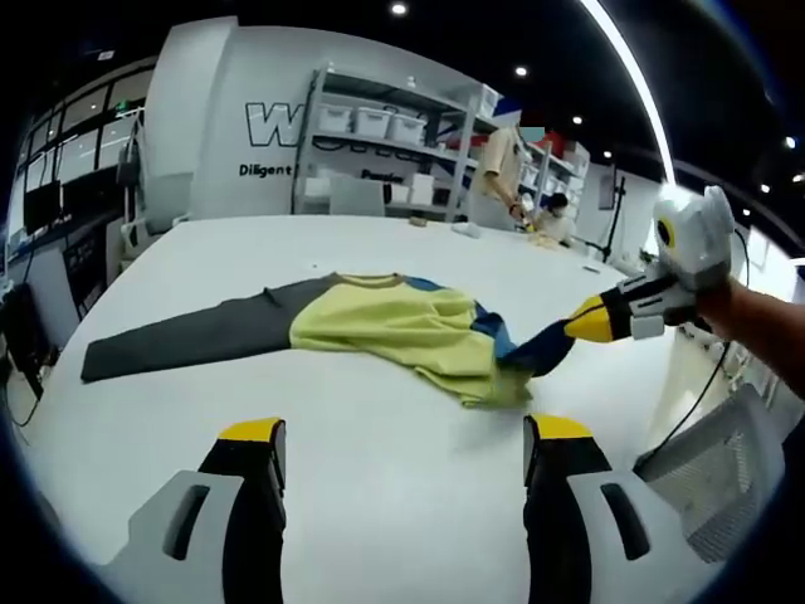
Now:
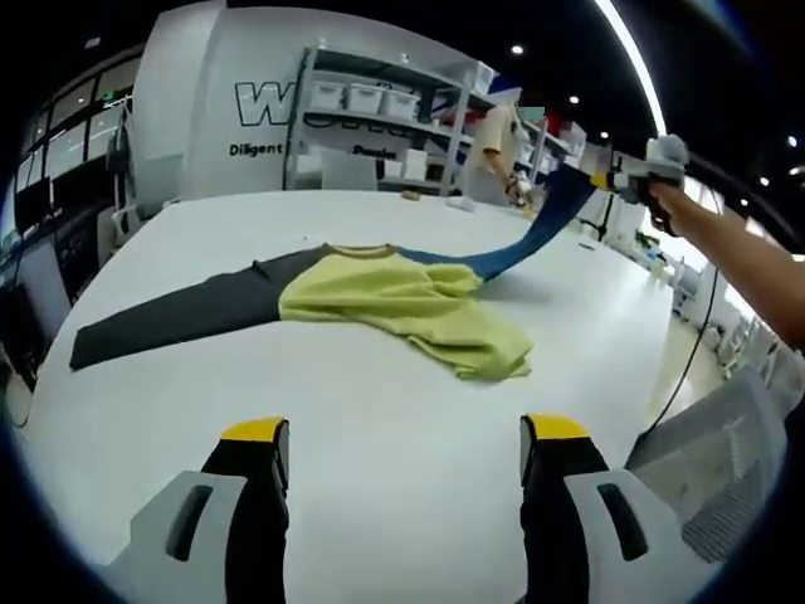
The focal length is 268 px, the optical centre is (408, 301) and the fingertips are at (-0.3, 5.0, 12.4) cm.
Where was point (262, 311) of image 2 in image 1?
[273, 339]
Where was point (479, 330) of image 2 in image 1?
[483, 360]
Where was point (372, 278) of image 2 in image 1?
[381, 309]
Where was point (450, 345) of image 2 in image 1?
[456, 375]
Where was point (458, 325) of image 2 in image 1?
[463, 356]
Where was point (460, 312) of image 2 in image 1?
[465, 343]
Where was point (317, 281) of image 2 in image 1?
[327, 311]
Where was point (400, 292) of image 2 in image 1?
[407, 324]
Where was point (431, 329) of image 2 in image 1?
[437, 360]
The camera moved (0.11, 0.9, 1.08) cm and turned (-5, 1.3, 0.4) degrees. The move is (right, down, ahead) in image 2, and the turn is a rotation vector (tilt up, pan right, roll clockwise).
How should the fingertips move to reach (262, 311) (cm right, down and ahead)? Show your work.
In image 1: (273, 339)
Lens distortion: too large to triangulate
Depth ≈ 26.9 cm
Right of the camera ≈ -16.5 cm
Down from the camera ≈ 1.1 cm
Offset = (right, down, depth) - fingertips = (-16.5, 1.1, 26.9) - (-0.3, 5.0, 12.4) = (-16.2, -3.9, 14.5) cm
Between the fingers? no
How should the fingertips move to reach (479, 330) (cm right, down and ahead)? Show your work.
In image 1: (483, 360)
Lens distortion: small
Without the rotation = (483, 360) rotated by (5, -1.3, -0.4) degrees = (476, 335)
Disparity in y = 335 - 330 = 5 px, too small to triangulate
Depth ≈ 27.2 cm
Right of the camera ≈ 7.4 cm
Down from the camera ≈ 3.0 cm
Offset = (right, down, depth) - fingertips = (7.4, 3.0, 27.2) - (-0.3, 5.0, 12.4) = (7.7, -2.0, 14.8) cm
Between the fingers? no
